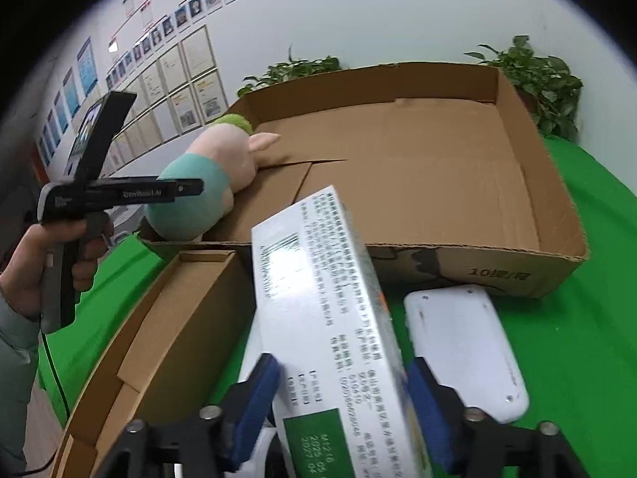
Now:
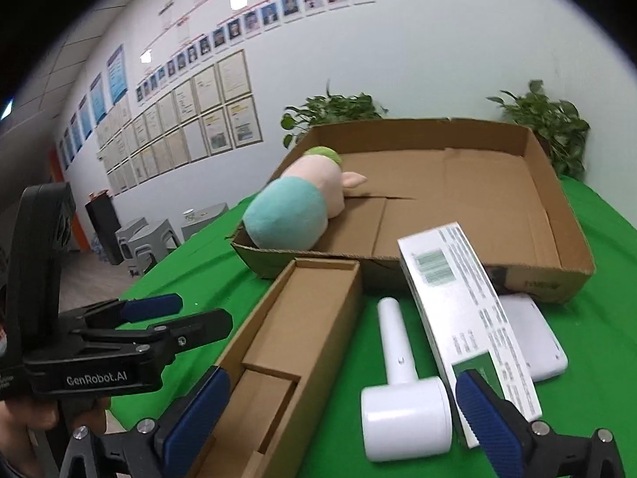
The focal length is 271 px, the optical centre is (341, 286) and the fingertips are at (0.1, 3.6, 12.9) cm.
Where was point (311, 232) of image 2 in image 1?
[207, 213]
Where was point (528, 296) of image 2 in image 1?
[481, 289]
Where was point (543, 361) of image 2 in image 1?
[489, 404]
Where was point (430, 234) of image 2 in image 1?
[289, 211]
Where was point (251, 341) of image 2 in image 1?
[127, 349]
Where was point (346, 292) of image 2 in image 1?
[207, 292]
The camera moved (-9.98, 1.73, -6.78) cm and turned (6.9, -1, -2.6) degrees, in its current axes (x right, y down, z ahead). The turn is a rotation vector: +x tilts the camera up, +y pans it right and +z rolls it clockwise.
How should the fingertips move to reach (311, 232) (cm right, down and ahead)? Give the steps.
Match in image 1: (207, 213)
Lens distortion: too large to triangulate
Depth by eye ≈ 35.6 cm
Right of the camera ≈ -4.1 cm
Down from the camera ≈ -7.2 cm
From the fingertips = (right, down, depth) − fingertips = (-4.1, -7.2, 35.6) − (0.1, 3.6, 12.9) = (-4.2, -10.8, 22.7) cm
Between the fingers? no
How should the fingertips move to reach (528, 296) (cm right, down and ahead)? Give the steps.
Match in image 1: (481, 289)
Lens distortion: too large to triangulate
Depth by eye ≈ 24.1 cm
Right of the camera ≈ 20.2 cm
Down from the camera ≈ 1.0 cm
From the fingertips = (right, down, depth) − fingertips = (20.2, 1.0, 24.1) − (0.1, 3.6, 12.9) = (20.1, -2.6, 11.2) cm
Between the fingers? no
